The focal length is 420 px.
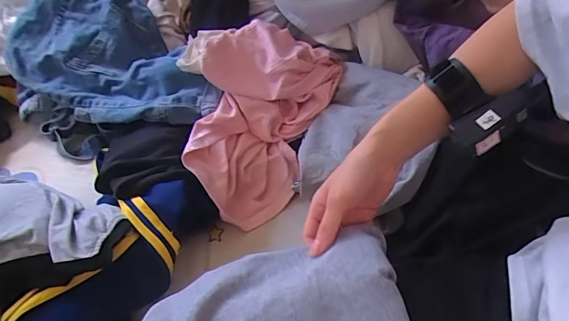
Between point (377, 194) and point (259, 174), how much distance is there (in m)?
0.230

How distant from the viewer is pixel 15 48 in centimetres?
72.4

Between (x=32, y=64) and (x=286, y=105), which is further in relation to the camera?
(x=32, y=64)

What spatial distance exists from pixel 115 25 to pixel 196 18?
0.459 feet

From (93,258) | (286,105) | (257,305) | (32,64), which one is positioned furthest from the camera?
(32,64)

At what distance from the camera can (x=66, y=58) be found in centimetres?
70.4

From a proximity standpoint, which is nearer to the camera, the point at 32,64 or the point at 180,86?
the point at 180,86

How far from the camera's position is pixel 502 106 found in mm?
371

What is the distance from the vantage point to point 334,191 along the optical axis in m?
0.401

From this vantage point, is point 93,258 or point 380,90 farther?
point 380,90

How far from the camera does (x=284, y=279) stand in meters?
0.389

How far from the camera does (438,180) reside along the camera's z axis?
0.478 m

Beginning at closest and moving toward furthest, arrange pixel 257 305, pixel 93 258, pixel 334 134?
1. pixel 257 305
2. pixel 93 258
3. pixel 334 134

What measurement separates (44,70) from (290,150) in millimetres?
449

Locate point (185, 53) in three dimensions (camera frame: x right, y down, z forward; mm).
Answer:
(-157, -169, 660)

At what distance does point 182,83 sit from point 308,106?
20.0 cm

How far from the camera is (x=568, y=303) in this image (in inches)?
11.70

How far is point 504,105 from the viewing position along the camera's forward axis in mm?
370

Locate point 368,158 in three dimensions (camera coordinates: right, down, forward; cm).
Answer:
(8.0, -0.2, 39.8)

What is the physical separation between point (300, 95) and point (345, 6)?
0.142 metres

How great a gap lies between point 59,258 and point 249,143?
280mm

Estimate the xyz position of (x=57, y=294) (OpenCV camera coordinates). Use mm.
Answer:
(-246, 145, 453)

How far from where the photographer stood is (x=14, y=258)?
47.0 cm
